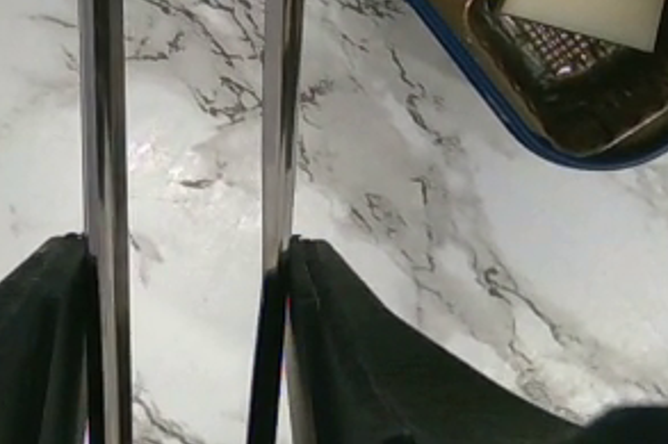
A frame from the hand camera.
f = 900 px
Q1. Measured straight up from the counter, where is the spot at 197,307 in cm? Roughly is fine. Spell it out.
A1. Zero centimetres.

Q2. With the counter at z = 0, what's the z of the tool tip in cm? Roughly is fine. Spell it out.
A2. Eleven centimetres.

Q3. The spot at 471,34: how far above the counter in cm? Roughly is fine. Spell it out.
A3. Five centimetres.

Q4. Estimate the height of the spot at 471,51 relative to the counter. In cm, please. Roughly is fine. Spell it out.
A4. Five centimetres.

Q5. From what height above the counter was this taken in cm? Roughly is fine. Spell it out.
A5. Twenty-five centimetres.

